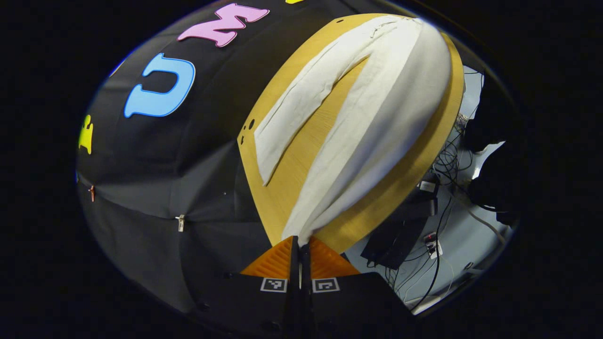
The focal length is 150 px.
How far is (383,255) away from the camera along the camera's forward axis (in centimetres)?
43.2

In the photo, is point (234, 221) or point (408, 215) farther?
point (234, 221)

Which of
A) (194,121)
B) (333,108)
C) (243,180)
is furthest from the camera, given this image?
(243,180)

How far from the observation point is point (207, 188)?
0.676m

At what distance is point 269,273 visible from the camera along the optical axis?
2.85 inches

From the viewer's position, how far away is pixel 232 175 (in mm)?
772

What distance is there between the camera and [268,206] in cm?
37.3

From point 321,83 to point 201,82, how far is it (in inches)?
23.42

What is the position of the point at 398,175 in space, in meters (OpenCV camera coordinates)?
(0.118, 0.005, 0.154)

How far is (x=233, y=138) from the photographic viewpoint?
2.555 feet

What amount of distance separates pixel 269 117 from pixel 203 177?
1.680 feet

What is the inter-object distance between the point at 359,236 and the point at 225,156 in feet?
2.658

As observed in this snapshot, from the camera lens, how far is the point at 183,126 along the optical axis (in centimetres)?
53.4

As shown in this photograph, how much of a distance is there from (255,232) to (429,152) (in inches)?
30.01

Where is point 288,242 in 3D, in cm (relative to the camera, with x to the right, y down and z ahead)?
(-1.1, 7.1, 12.0)

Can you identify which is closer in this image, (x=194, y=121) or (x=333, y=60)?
(x=333, y=60)

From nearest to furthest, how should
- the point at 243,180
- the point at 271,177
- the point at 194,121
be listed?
the point at 271,177 → the point at 194,121 → the point at 243,180

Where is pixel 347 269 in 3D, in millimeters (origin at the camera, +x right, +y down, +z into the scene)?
(30, 71, 75)

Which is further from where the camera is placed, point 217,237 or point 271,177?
point 217,237

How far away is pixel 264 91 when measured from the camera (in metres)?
0.662

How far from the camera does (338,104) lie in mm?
250

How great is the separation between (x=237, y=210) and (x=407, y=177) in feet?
2.477

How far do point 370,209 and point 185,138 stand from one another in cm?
80.9
